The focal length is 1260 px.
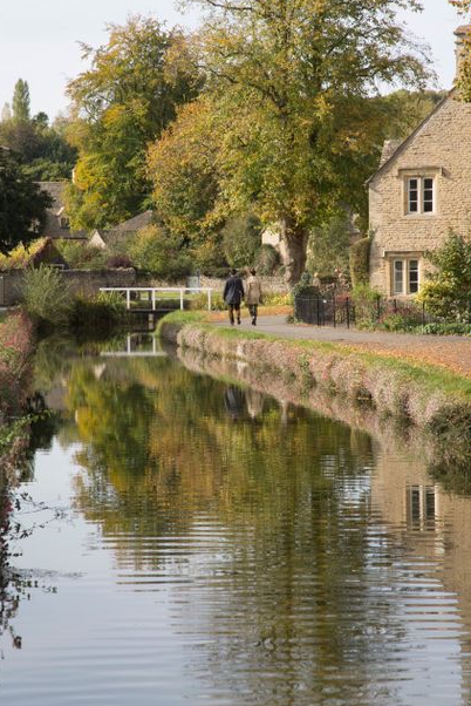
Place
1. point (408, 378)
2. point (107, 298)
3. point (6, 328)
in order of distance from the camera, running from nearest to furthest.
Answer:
point (408, 378) → point (6, 328) → point (107, 298)

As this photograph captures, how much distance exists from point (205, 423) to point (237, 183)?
21.8 metres

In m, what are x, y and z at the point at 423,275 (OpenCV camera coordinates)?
(6.13, -2.54, 41.19)

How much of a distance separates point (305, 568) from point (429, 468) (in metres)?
5.96

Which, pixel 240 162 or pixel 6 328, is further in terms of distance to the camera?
pixel 240 162

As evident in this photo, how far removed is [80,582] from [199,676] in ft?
9.56

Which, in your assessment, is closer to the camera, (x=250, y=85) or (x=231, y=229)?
(x=250, y=85)

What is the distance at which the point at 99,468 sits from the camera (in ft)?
59.8

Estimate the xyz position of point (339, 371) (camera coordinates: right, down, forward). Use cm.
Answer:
(215, 38, 2625)

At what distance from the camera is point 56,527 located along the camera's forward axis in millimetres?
14058

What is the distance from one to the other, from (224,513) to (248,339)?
20.2 metres

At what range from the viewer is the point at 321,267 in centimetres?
5778

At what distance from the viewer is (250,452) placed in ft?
64.3

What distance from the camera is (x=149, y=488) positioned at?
16.4 metres

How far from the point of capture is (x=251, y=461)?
18.6 meters

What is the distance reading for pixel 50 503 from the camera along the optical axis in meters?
15.4

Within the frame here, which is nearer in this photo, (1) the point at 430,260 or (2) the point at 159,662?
(2) the point at 159,662

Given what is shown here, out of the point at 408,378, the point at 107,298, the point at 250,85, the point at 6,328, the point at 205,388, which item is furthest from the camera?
the point at 107,298

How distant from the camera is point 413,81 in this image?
1799 inches

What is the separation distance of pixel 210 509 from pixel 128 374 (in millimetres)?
18339

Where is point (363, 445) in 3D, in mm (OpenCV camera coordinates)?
(1999, 1433, 19692)

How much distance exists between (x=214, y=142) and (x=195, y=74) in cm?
261

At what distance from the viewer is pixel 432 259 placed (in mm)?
38465
